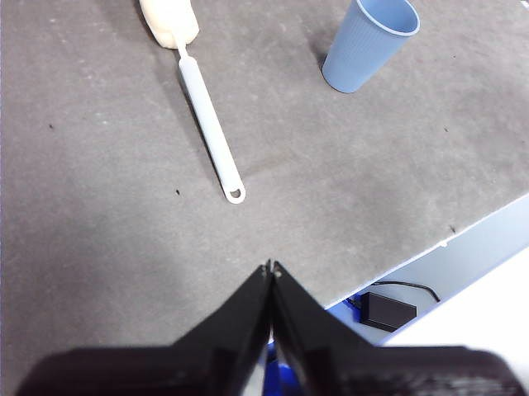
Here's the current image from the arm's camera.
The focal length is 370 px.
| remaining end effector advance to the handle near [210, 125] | 0.269 m. |
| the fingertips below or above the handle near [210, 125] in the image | Below. |
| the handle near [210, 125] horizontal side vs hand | Left. |
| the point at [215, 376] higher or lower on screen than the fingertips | Lower. |
